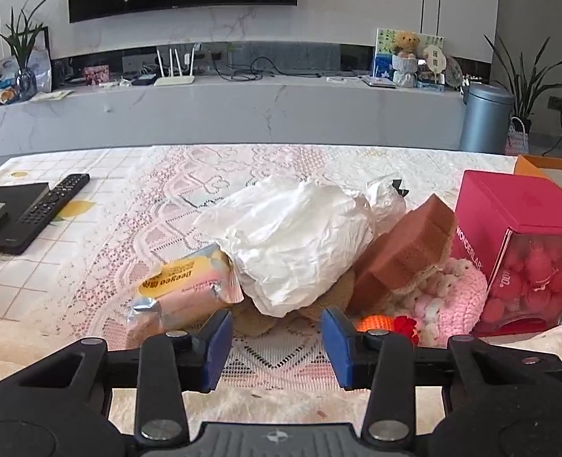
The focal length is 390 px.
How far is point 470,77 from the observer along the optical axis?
6.287 ft

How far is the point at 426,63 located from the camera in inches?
73.35

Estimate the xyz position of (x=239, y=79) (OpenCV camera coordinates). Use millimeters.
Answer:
(-208, -745, 1839)

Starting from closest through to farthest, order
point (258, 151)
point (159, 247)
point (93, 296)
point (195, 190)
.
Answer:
point (93, 296), point (159, 247), point (195, 190), point (258, 151)

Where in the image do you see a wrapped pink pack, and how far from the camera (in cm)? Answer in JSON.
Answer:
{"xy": [184, 288], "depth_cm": 29.4}

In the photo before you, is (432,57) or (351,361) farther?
(432,57)

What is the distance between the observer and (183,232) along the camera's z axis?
1.548 feet

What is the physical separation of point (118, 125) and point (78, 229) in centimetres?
155.4

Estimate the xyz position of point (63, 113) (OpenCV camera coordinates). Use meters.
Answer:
(-1.156, -0.608, 1.767)

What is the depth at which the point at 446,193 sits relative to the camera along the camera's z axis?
0.580 meters

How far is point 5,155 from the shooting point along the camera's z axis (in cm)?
185.6

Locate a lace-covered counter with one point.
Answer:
(171, 190)

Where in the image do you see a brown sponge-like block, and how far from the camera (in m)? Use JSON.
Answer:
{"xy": [405, 247], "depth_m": 0.280}

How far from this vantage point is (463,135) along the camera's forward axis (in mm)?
1811

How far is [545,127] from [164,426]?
2864 millimetres

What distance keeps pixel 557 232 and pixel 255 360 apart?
0.279 metres

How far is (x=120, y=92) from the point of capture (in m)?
1.740

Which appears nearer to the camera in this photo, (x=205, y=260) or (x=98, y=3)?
(x=205, y=260)

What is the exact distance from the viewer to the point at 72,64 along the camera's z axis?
1.879 metres

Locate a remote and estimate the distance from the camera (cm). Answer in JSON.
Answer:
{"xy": [54, 205], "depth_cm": 50.6}

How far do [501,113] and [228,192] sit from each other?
164.1cm

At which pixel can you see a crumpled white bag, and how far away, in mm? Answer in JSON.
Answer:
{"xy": [291, 242], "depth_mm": 313}
